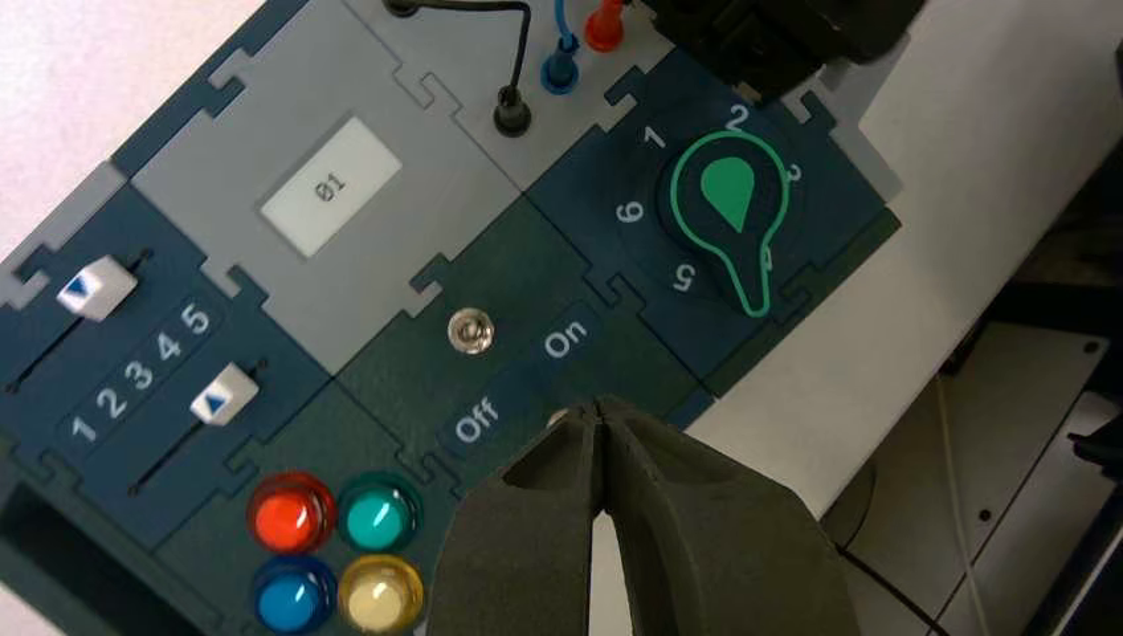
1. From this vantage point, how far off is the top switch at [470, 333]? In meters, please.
0.22 m
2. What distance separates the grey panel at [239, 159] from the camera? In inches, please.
8 in
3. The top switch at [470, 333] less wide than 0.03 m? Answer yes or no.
yes
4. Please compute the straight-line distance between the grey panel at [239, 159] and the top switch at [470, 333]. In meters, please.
0.10 m
